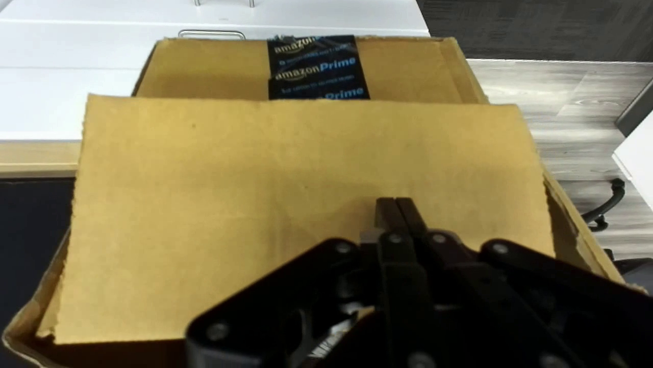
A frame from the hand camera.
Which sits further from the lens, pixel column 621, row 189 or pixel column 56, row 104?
pixel column 621, row 189
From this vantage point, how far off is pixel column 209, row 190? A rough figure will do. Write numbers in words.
eighteen centimetres
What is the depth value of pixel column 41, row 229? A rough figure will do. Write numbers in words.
thirty-nine centimetres
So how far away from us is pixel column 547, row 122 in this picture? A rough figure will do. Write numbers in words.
one hundred seventy-one centimetres
